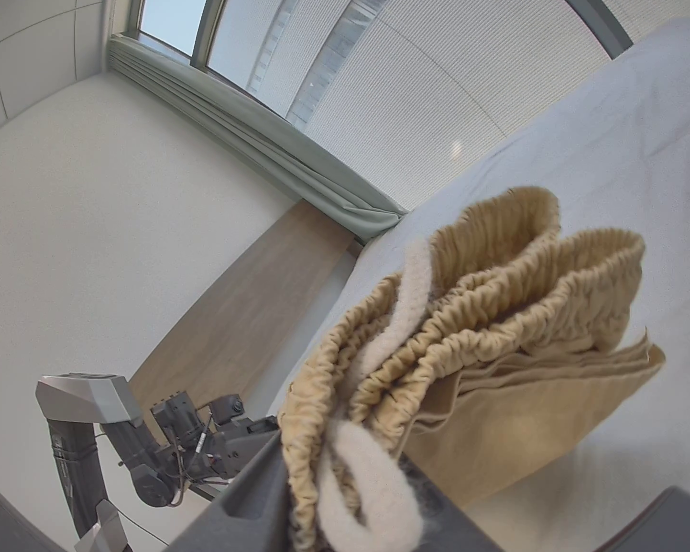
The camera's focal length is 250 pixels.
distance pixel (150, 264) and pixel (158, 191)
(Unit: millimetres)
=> ~423 millimetres.
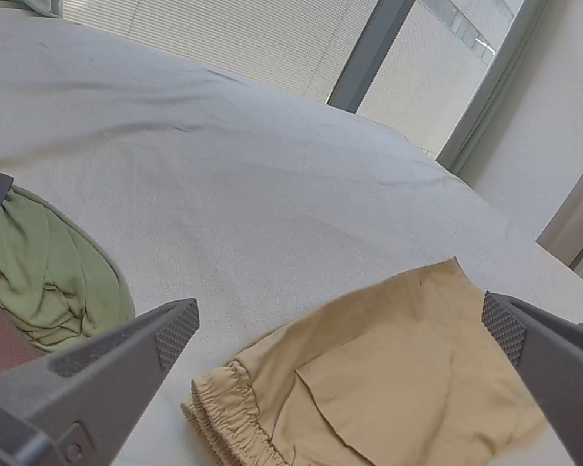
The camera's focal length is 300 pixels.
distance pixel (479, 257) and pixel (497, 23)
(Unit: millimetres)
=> ~1934 millimetres.
